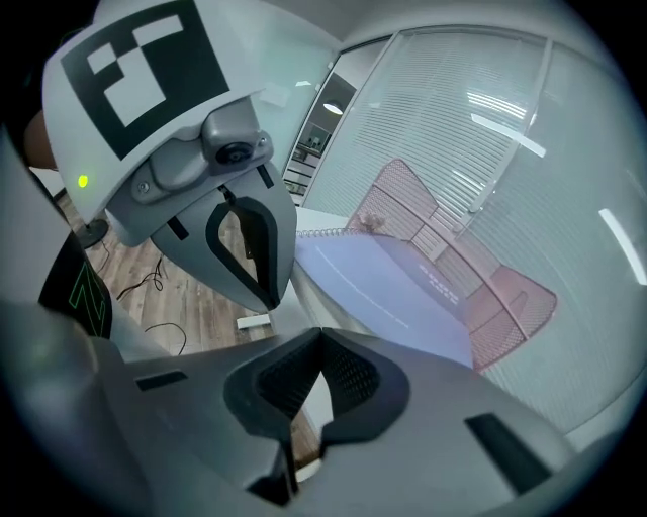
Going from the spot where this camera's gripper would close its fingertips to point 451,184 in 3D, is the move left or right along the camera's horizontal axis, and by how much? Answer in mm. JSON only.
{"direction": "right", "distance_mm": 531}

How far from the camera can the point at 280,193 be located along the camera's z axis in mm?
111

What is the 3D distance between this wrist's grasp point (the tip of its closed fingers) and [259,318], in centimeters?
95.7

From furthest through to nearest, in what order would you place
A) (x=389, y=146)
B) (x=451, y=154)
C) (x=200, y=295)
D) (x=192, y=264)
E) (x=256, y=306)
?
1. (x=200, y=295)
2. (x=389, y=146)
3. (x=451, y=154)
4. (x=256, y=306)
5. (x=192, y=264)

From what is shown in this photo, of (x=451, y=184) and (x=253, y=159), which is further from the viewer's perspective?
(x=451, y=184)

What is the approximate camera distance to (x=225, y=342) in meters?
0.746

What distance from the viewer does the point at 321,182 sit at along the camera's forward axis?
1199 millimetres

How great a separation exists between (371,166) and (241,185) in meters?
0.924

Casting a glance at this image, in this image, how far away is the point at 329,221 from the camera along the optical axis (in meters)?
0.690

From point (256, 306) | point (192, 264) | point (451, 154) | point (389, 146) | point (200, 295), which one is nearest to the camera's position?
point (192, 264)

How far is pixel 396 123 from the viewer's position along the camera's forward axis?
654mm

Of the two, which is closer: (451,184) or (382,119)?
(451,184)

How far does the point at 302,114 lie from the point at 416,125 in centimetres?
160.1

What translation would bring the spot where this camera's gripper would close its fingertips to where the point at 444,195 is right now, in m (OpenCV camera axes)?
(0.507, -0.297, 0.408)

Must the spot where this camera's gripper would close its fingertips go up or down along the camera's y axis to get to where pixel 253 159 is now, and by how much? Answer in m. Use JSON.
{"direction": "up", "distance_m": 0.123}

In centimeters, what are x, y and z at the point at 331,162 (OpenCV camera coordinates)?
(5.6, -73.0, 110.4)

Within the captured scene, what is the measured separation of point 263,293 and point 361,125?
121.2cm

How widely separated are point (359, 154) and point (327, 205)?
432 mm

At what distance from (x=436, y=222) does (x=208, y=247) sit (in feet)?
2.382

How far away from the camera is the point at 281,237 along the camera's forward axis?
11.6 centimetres

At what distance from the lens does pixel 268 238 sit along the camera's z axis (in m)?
0.112

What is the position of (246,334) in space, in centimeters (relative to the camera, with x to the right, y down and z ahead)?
(-48.6, 50.7, 82.9)

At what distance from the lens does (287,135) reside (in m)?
1.639

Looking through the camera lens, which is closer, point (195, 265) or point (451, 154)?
point (195, 265)

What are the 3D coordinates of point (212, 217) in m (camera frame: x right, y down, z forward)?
(-0.078, -0.025, 0.092)

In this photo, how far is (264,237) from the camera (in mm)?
116

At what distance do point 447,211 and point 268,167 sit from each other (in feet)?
2.252
